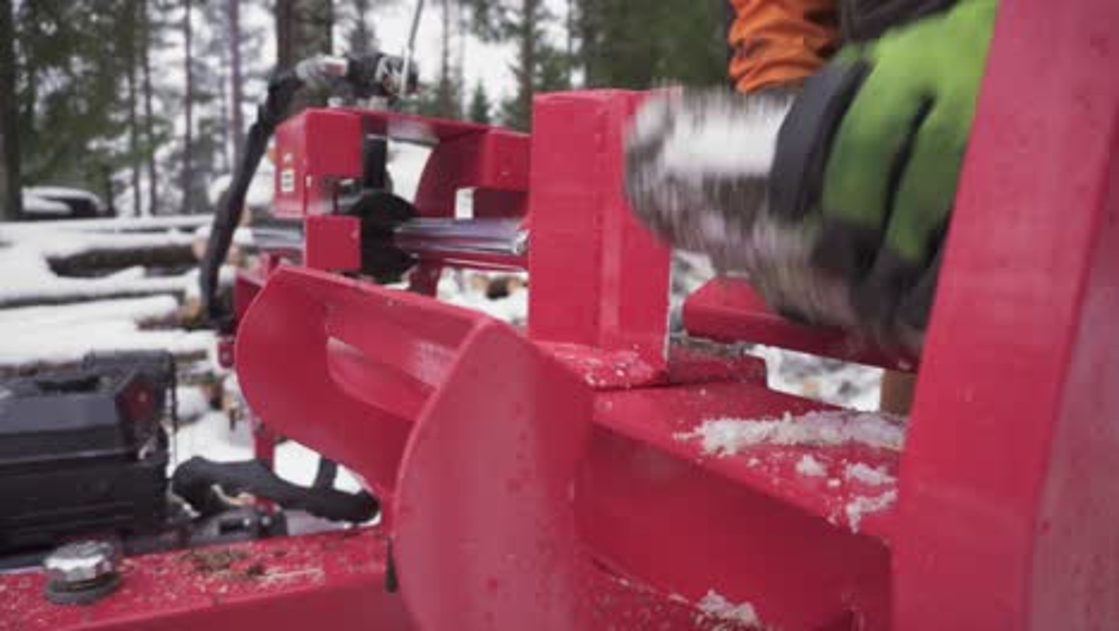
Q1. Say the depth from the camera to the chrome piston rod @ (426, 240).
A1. 1.289 m

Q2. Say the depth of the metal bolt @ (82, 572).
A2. 0.958 m

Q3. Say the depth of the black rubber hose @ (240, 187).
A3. 1.617 m

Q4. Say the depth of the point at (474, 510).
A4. 0.679 m

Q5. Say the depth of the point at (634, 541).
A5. 0.875 m

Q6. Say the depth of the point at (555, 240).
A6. 1.000 m

